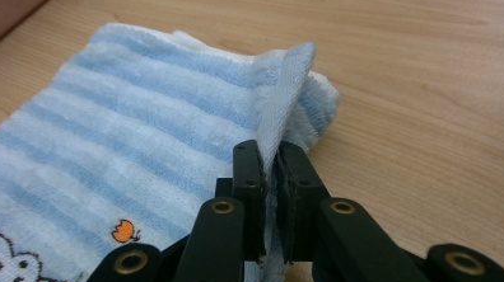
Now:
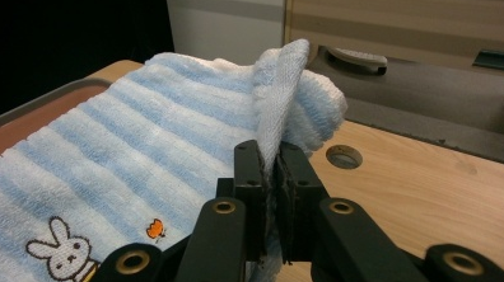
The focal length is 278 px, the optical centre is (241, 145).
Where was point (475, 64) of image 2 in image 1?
out of view
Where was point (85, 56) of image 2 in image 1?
out of view
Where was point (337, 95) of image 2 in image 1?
moved
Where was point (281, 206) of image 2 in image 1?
on the gripper
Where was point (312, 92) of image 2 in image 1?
moved
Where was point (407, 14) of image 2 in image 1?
out of view
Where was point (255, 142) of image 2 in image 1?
moved
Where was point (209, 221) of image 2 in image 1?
on the gripper
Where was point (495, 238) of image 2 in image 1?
out of view
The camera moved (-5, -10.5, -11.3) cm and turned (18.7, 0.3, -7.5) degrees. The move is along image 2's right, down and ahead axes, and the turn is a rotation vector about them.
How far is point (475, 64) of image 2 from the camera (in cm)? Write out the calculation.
Same point in image 1: out of view, so can't triangulate
Depth by eye ≈ 107.5 cm
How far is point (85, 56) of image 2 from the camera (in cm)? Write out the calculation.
Same point in image 1: out of view, so can't triangulate
Depth by eye ≈ 123.3 cm
